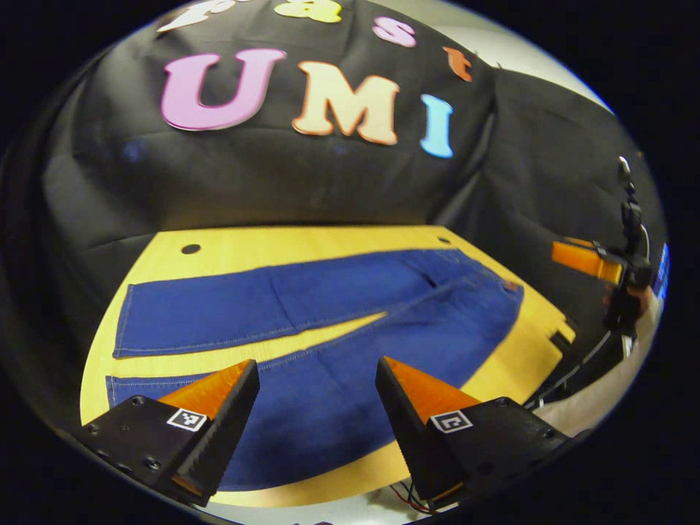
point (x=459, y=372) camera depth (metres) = 0.261
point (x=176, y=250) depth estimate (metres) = 0.466
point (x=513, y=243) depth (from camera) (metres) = 0.806
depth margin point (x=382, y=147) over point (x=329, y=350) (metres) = 0.375
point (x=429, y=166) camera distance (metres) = 0.762
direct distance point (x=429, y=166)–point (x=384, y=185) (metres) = 0.212
